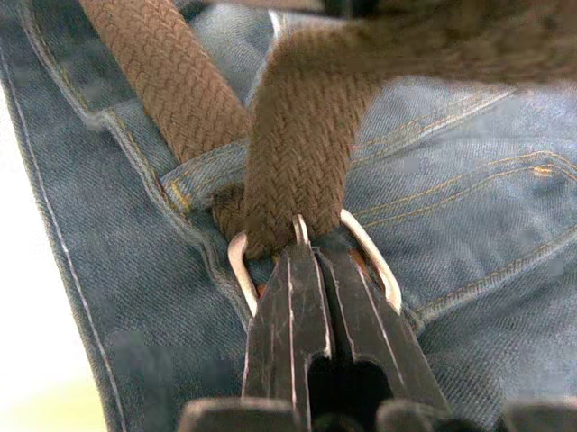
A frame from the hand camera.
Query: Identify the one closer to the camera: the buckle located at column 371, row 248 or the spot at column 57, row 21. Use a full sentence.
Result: When the buckle located at column 371, row 248 and the spot at column 57, row 21 are compared by distance to the camera, the closer is the buckle located at column 371, row 248.
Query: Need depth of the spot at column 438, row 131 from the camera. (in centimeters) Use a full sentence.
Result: The spot at column 438, row 131 sits 16.2 cm from the camera.
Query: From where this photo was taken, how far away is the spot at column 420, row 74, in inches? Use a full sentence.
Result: The z-distance from the camera to the spot at column 420, row 74 is 2.9 in.
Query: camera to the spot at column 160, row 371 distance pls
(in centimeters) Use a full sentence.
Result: The spot at column 160, row 371 appears at a camera distance of 9.5 cm.
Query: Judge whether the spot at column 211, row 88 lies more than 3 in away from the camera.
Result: Yes.
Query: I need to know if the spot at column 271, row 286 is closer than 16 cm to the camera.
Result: Yes.
